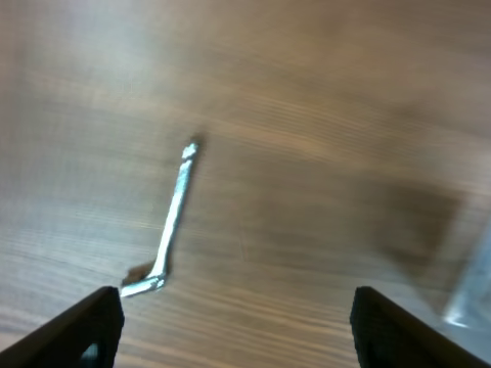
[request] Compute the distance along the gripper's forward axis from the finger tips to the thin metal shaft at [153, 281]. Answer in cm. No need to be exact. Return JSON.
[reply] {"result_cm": 14}
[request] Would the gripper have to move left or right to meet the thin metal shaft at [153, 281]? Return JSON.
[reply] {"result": "left"}
